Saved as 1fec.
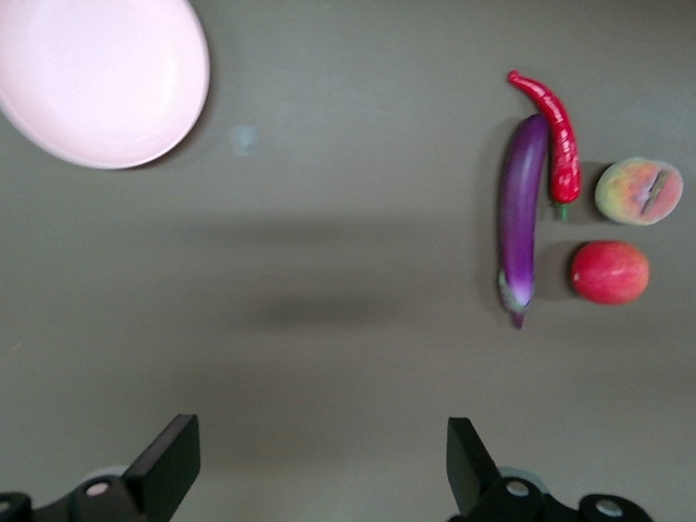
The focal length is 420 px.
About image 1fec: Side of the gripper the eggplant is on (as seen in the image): right
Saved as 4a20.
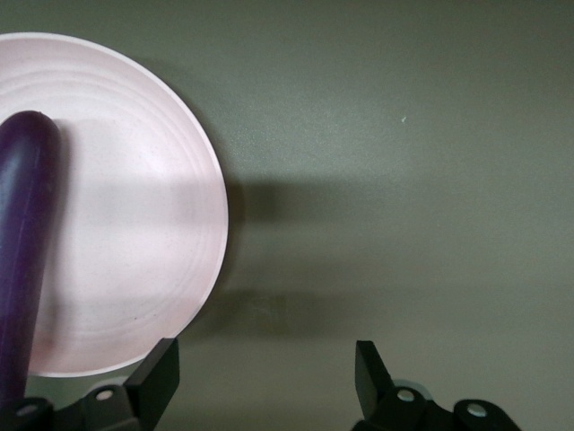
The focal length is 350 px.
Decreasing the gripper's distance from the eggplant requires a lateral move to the left.
